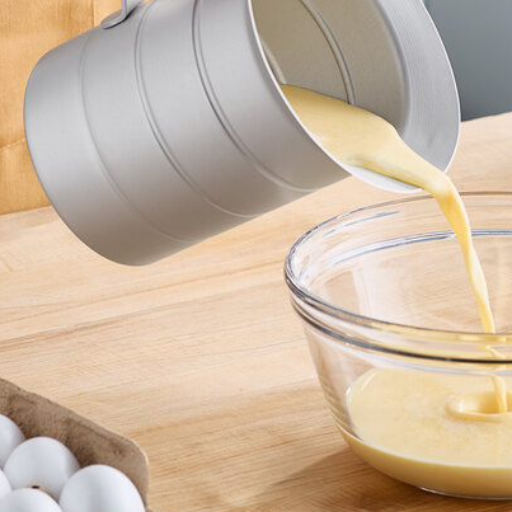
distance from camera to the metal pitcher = 915mm
